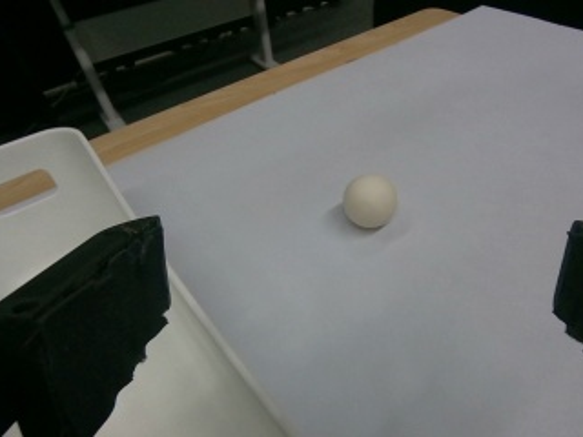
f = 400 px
What is the true 3D distance from the long white bin seen at (x=10, y=237) to the small white ball seen at (x=368, y=201)? A rough figure will do. -> About 0.24 m
would the small white ball be more than 0.06 m across -> No
What's the camera depth reading for the long white bin? A rough figure will do. -> About 0.26 m
Estimate depth: the small white ball. A rough figure will do. -> About 0.28 m
